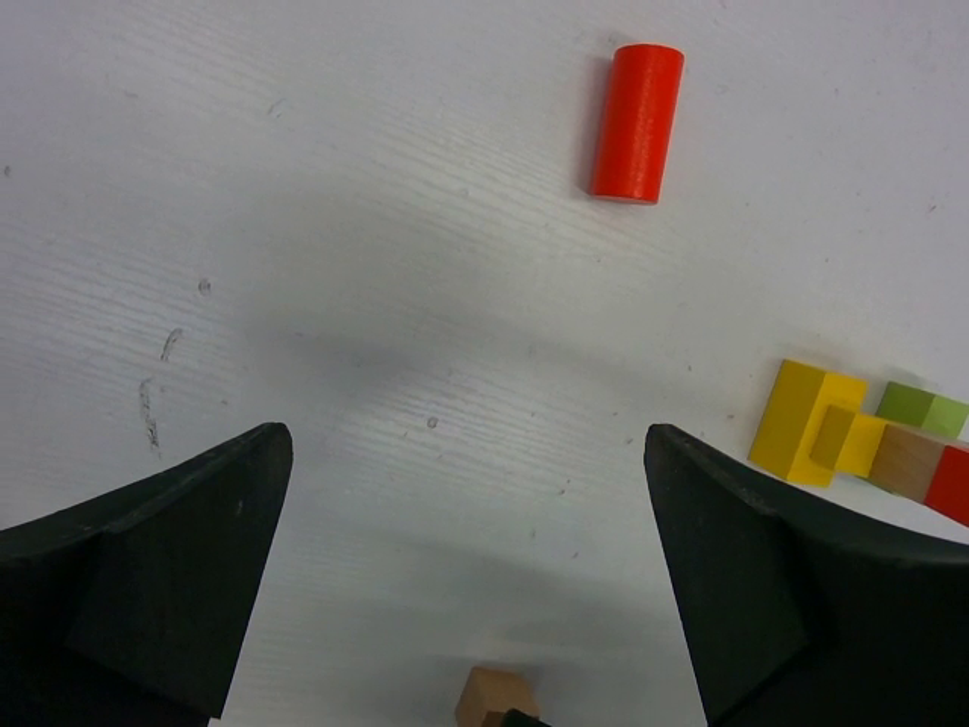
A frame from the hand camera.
Question: If this image were displayed normally, would the red cylinder at <636, 123> show up on the left or right half?
Answer: right

Question: If the robot clears objects from left to right in the image, which does it pick first, the green block at <924, 406> or the red cylinder at <636, 123>?
Answer: the red cylinder

Question: If a pan meant to centre the green block at <924, 406> went the right way but far too far, which edge of the view would the green block at <924, 406> drift toward, right or left?
Answer: left

